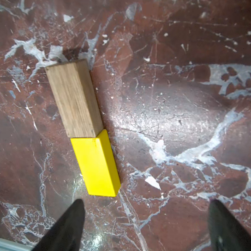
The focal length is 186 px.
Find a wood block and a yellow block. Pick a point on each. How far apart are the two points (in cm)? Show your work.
Wood block: at (74, 99), depth ≈ 14.8 cm
Yellow block: at (96, 162), depth ≈ 16.6 cm
Offset across the image ≈ 5.4 cm
Depth offset = 16.6 − 14.8 = 1.8 cm
Straight-line distance = √(offset across the image² + depth offset²) = √(5.4² + 1.8²) = 5.7 cm
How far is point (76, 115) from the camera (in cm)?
15.3
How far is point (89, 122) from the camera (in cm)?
15.3
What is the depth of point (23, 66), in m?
0.169
